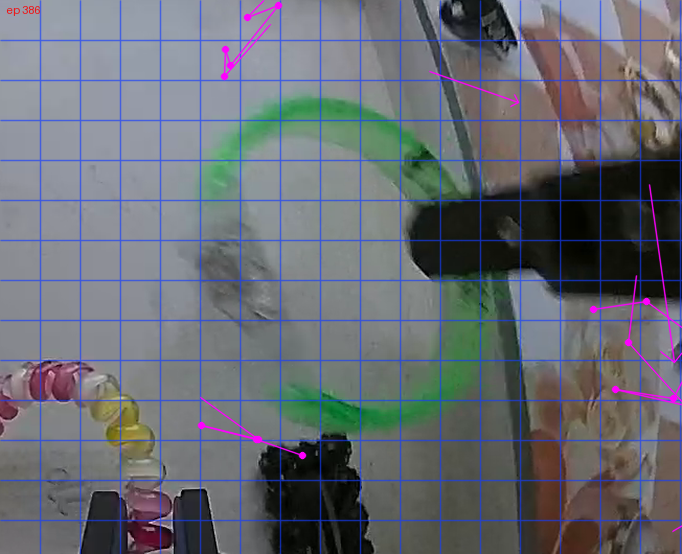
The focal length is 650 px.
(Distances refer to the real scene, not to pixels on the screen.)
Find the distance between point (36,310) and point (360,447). It comes to 10.0 centimetres.
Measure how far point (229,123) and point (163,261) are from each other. Estimated: 5.4 centimetres.
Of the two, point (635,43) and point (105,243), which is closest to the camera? That would be point (105,243).
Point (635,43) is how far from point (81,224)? Somewhere around 33.6 centimetres.
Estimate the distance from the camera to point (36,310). I'd say 15.7 centimetres.
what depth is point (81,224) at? The camera is 17.1 centimetres from point (81,224).
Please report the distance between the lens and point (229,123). The depth is 20.3 centimetres.
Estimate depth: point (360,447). That's 18.6 centimetres.
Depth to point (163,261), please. Roughly 17.7 centimetres from the viewpoint.
